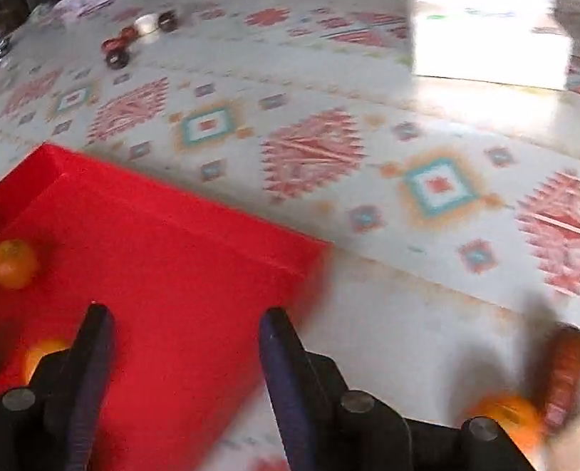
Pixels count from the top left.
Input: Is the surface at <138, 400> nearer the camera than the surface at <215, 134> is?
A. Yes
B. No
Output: A
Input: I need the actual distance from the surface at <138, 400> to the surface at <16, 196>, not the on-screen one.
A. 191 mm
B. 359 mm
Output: A
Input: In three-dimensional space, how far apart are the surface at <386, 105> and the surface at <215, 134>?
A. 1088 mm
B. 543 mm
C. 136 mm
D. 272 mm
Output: C
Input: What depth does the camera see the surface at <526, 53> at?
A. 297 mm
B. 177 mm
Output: A
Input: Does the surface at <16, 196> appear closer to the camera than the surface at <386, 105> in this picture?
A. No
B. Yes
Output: B
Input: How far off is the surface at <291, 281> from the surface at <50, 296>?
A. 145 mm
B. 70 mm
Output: A
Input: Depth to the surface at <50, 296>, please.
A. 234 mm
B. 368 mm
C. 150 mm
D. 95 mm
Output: A
